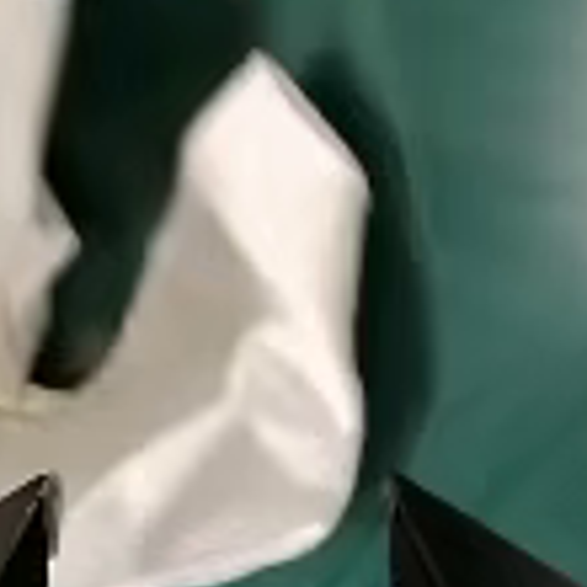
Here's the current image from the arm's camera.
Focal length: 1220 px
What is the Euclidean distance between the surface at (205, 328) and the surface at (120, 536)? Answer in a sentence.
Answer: The surface at (205, 328) and the surface at (120, 536) are 5.2 centimeters apart.
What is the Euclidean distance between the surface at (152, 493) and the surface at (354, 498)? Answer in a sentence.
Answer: The surface at (152, 493) and the surface at (354, 498) are 5.0 centimeters apart.
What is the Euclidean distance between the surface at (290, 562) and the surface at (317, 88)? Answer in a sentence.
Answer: The surface at (290, 562) and the surface at (317, 88) are 12.2 centimeters apart.
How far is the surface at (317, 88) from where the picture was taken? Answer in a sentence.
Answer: From the viewpoint of this photo, the surface at (317, 88) is 27.4 centimeters away.
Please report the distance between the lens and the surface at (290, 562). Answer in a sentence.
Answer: The distance between the lens and the surface at (290, 562) is 31.4 centimeters.
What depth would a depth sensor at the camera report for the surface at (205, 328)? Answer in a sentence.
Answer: The surface at (205, 328) is at a depth of 28.6 centimeters.
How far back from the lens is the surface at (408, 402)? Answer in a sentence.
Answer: Measured from the camera, the surface at (408, 402) is 27.9 centimeters away.
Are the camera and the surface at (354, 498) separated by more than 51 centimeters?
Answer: No.
